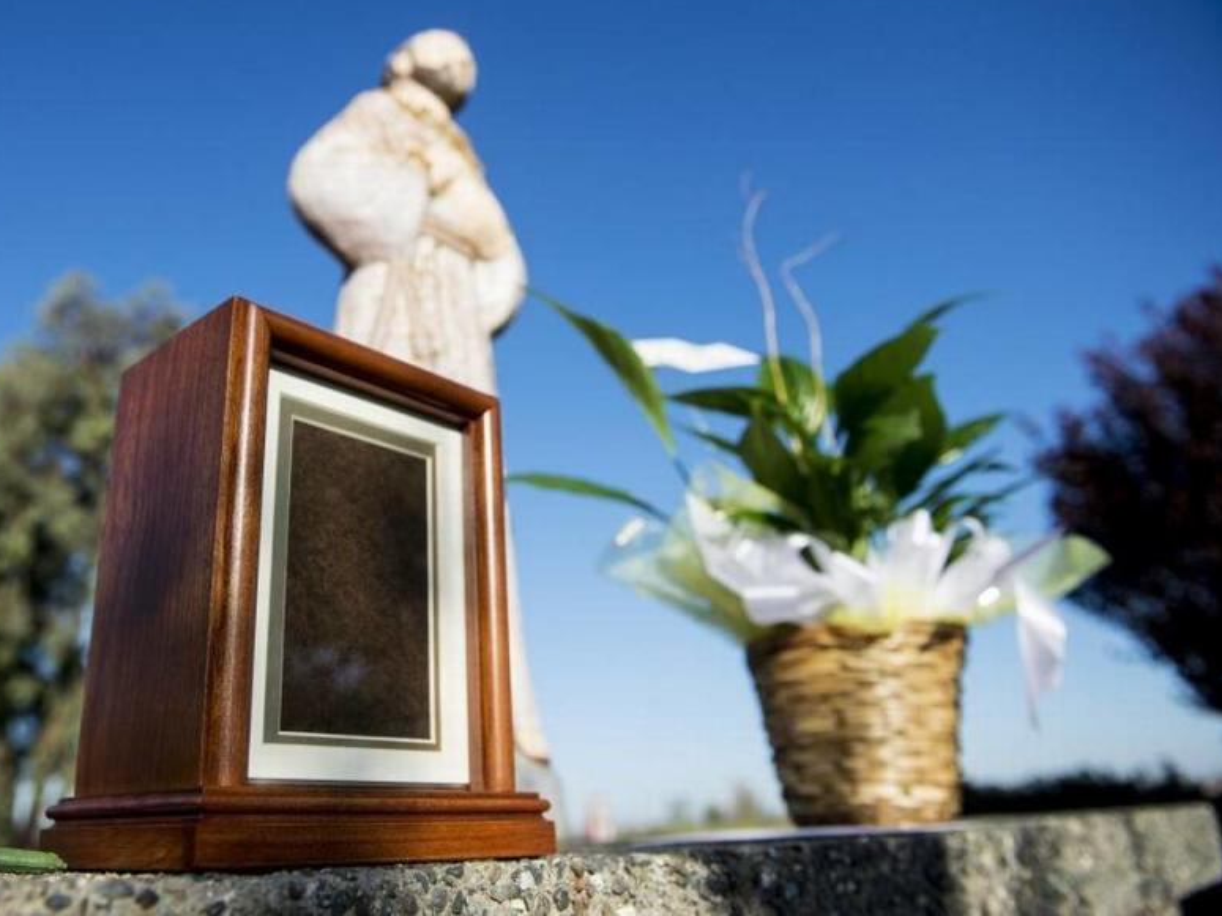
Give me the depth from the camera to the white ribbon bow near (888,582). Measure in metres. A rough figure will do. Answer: 0.73 metres
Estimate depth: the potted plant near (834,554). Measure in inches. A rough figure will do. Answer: 28 inches
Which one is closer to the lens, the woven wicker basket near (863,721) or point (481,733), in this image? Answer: point (481,733)
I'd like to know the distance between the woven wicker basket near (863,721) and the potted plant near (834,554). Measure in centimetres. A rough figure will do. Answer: 11 centimetres
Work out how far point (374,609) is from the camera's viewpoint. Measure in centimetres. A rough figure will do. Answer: 48 centimetres
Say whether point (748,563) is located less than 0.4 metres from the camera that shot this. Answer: no
